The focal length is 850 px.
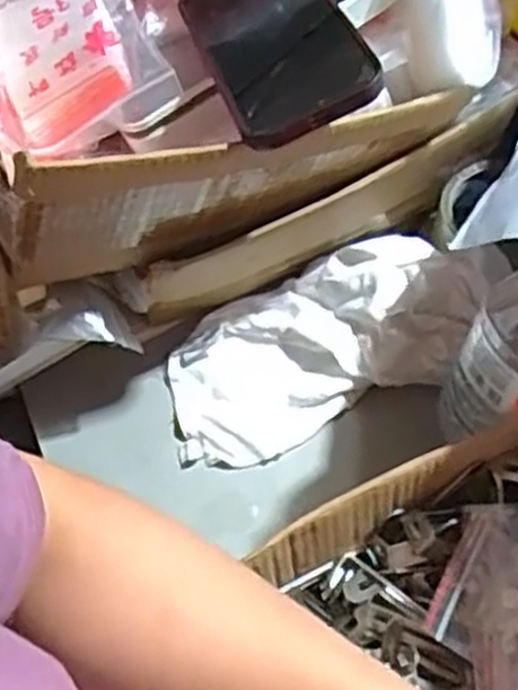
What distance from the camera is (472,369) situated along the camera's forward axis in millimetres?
494

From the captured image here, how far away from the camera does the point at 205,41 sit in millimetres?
572

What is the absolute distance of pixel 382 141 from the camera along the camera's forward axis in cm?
53.3

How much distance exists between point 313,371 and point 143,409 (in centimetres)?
12.7

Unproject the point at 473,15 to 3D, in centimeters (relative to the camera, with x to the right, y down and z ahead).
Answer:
(12.9, -19.9, 50.5)

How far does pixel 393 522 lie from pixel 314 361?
16.8 centimetres

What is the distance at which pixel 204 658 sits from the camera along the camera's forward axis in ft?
1.226

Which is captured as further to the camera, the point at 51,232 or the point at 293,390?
the point at 293,390

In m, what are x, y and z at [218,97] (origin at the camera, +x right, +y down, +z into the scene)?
(-0.025, -0.154, 0.516)

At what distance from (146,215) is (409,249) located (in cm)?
21.3

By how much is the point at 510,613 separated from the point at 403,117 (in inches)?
11.54

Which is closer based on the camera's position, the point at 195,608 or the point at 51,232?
the point at 195,608

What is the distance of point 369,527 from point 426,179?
0.256 meters

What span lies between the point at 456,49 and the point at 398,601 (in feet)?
1.082

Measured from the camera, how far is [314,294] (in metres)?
0.631

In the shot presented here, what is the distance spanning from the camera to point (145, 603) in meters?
0.372

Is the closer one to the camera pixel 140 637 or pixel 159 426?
pixel 140 637

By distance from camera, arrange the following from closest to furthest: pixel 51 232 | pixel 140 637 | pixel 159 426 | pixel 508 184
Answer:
pixel 140 637 → pixel 51 232 → pixel 508 184 → pixel 159 426

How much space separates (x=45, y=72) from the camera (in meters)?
0.500

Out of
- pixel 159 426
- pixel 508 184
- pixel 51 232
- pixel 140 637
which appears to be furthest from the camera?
pixel 159 426

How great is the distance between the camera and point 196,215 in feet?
1.702

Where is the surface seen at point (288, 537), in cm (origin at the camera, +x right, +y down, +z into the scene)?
(1.5, 10.2, 45.7)

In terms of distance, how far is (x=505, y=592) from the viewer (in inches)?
18.89
